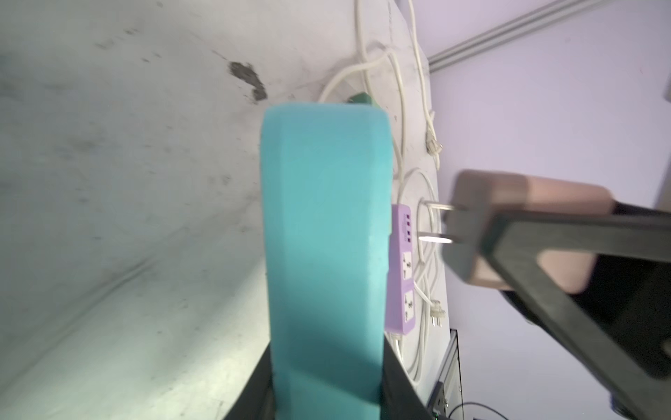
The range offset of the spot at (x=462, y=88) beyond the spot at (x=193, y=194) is 20.5 inches.
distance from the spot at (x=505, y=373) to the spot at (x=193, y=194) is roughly 33.6 inches
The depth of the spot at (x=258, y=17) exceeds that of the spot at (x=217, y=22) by 1.1 inches.
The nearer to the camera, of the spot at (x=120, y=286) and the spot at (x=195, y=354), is the spot at (x=120, y=286).
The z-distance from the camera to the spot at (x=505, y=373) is 24.9 inches.
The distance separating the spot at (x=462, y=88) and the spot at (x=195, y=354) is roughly 31.1 inches.
